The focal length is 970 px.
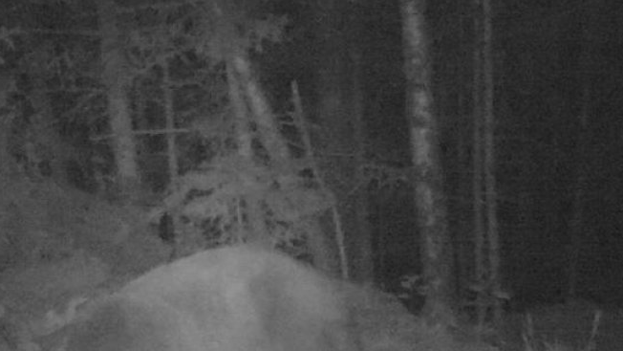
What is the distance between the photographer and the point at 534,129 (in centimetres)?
2658

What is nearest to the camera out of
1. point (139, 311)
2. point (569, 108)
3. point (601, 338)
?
point (139, 311)

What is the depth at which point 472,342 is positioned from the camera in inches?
384

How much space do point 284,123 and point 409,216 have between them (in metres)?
19.4

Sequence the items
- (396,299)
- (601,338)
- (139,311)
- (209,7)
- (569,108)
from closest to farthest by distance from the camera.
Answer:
(139,311)
(209,7)
(396,299)
(601,338)
(569,108)

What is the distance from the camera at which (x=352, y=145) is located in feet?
55.7

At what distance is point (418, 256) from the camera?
28894 mm

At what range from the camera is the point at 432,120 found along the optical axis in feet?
31.2

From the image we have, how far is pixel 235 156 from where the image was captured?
962 centimetres

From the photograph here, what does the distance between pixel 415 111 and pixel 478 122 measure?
4.42 metres

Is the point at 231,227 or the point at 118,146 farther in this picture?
the point at 118,146

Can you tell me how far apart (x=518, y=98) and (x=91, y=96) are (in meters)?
16.6

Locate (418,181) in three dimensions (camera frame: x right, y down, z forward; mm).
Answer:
(1058, 56, 9681)

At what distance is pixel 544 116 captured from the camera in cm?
2640

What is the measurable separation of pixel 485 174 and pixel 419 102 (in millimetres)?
3952

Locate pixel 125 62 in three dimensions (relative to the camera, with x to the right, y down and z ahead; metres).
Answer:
(-2.15, -1.30, 11.12)

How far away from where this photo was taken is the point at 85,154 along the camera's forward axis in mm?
14734

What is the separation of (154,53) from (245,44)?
142 cm

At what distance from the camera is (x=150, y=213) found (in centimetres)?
1011

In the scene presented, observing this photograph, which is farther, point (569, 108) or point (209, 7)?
point (569, 108)

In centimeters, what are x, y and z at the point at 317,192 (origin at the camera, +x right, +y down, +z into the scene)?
(6, 18, 1019)

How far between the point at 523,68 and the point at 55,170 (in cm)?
1392

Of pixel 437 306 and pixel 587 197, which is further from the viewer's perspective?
pixel 587 197
